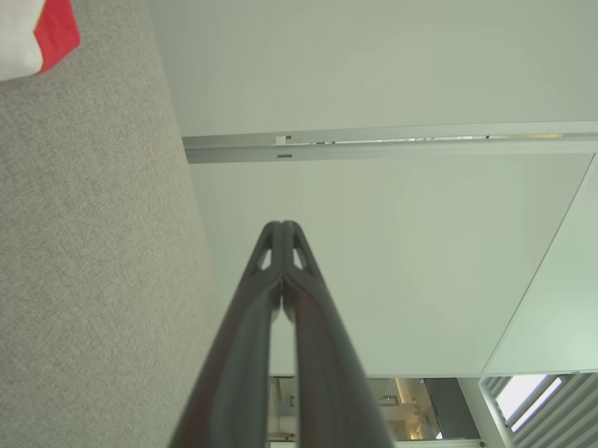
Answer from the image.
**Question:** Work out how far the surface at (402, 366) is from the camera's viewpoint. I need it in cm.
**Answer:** 115.2 centimetres

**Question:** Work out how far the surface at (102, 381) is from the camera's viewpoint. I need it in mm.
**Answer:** 207 millimetres

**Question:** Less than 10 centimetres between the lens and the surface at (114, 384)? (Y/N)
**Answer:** N

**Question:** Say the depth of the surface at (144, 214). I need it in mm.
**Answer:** 268 millimetres

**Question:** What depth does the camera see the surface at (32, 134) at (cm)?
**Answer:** 14.8 centimetres

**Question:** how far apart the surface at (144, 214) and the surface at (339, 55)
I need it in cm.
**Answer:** 51.2 centimetres

